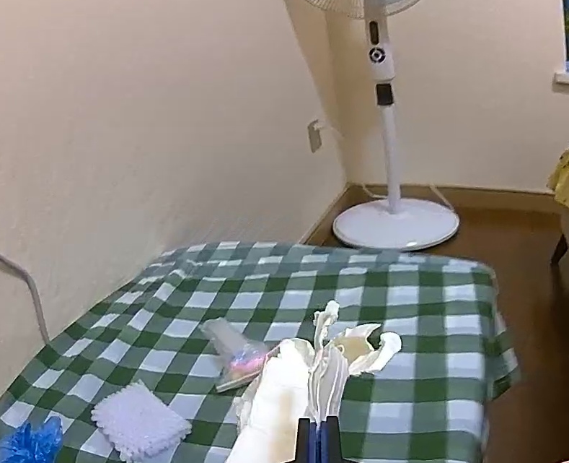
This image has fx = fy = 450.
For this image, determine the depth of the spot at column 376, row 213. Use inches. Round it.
55 in
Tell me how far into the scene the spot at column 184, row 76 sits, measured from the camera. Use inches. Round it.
29 in
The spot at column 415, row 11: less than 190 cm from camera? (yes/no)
yes
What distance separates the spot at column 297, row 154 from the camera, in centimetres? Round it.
121 cm
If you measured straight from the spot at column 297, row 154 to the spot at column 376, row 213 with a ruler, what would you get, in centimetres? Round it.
35 cm
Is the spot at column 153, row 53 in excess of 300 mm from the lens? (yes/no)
yes
